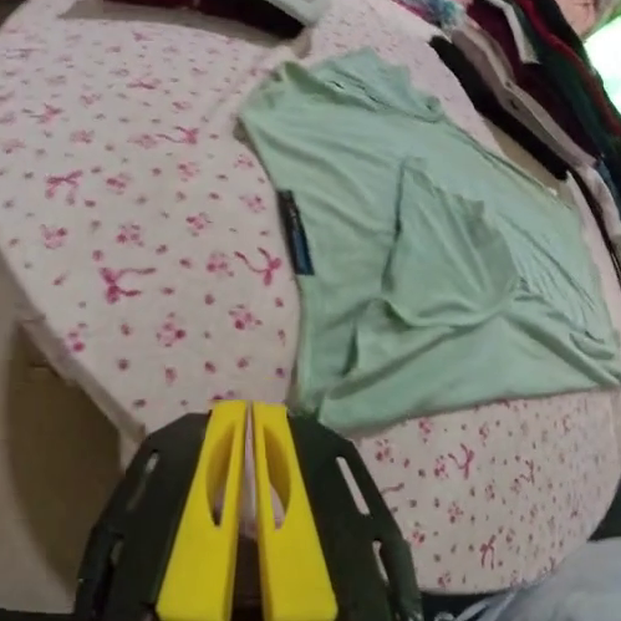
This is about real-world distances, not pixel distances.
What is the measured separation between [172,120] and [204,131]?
0.102 ft

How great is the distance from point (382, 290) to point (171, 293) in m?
0.174

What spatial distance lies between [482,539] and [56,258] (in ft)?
1.387

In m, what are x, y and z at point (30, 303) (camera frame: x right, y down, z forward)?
(-0.173, -0.016, 0.177)

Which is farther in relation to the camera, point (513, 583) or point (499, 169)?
point (499, 169)

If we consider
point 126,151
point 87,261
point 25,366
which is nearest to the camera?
point 87,261

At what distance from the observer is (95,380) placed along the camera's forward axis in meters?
0.177

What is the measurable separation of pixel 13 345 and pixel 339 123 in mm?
1078

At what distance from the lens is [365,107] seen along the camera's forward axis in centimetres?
42.4

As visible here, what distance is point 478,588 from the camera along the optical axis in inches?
9.65

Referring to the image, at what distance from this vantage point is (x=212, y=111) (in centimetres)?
30.8

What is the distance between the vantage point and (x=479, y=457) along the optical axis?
295mm

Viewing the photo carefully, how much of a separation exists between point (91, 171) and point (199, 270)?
12.1cm

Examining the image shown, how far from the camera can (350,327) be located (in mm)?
273

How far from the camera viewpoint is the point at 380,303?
29.8 centimetres

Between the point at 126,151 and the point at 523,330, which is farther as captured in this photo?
the point at 523,330

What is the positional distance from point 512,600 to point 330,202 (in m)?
0.473

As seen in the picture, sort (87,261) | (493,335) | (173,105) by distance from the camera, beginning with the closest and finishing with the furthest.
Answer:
(87,261)
(173,105)
(493,335)

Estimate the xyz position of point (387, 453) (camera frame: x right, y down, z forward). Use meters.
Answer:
(0.061, 0.104, 0.247)

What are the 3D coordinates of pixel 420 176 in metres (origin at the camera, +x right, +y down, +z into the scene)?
(0.133, -0.165, 0.413)

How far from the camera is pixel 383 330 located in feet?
0.946

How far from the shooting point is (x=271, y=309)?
0.817ft

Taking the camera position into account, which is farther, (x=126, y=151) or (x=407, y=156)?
(x=407, y=156)
